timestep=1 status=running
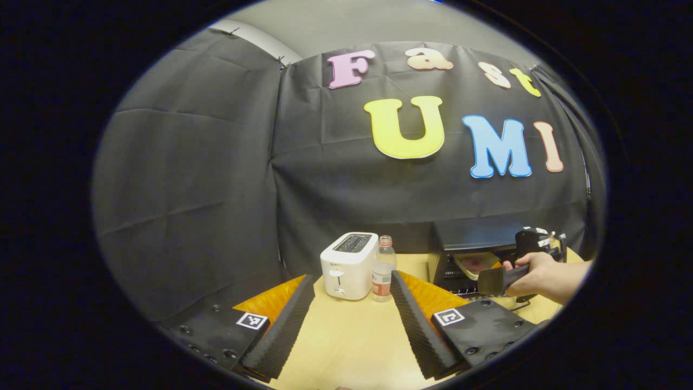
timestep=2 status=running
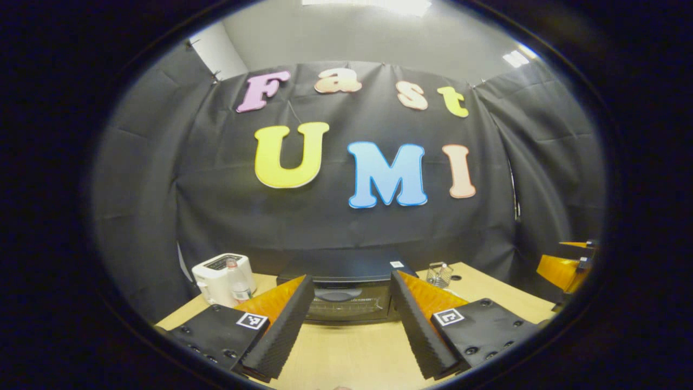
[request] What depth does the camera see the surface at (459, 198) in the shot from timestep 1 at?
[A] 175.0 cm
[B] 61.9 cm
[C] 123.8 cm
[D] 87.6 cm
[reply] B
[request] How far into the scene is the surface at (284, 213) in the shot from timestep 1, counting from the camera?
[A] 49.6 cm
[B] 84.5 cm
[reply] B
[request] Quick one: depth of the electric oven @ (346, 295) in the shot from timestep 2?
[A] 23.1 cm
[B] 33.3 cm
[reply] B
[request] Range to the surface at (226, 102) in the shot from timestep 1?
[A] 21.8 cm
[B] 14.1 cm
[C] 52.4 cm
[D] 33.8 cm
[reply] C
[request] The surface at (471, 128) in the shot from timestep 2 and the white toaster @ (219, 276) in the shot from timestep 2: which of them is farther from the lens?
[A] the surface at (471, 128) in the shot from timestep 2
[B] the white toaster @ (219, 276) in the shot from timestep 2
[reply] A
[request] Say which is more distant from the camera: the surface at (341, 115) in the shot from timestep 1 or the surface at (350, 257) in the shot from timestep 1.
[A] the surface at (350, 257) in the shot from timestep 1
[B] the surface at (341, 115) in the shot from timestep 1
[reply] B
